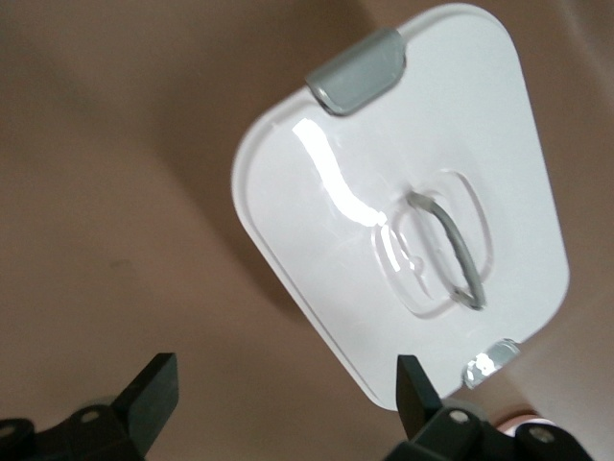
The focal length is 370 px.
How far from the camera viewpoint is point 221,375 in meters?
0.47

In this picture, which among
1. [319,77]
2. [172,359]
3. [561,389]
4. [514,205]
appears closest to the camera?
[172,359]

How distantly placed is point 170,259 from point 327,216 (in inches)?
8.51

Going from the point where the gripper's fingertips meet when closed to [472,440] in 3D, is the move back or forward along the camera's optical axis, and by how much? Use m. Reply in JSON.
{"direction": "back", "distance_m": 0.069}

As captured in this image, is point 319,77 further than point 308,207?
No

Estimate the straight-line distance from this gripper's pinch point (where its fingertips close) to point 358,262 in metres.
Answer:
0.14

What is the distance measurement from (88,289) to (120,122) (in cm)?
17.7

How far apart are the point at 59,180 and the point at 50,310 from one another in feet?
0.46

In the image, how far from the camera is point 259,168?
0.785ft

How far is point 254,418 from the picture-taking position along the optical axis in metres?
0.51

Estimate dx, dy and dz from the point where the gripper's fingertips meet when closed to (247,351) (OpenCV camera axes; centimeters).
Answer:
(-6.9, 8.6, 30.4)

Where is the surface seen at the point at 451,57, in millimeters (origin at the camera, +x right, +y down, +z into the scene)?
(96, -121, 251)

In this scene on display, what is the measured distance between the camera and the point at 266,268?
437mm

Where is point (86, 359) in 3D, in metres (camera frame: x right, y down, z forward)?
(-0.250, 0.140, 0.413)

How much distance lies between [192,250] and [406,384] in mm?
317

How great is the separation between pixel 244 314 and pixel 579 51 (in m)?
0.52

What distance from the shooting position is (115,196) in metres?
0.36

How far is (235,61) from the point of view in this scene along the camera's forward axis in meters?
0.35

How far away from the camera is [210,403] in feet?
1.57

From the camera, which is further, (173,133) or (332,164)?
(173,133)

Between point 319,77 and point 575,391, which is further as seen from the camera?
point 575,391

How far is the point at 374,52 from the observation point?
23.3 cm

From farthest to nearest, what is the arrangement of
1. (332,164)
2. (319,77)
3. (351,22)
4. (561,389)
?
(561,389) → (351,22) → (332,164) → (319,77)

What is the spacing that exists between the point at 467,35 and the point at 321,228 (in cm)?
16.4

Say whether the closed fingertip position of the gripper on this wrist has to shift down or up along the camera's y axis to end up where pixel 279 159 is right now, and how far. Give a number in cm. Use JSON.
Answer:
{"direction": "up", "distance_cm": 11.1}

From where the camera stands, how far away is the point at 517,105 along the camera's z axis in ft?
0.93

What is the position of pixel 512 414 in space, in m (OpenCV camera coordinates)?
(0.371, 0.329, 0.675)
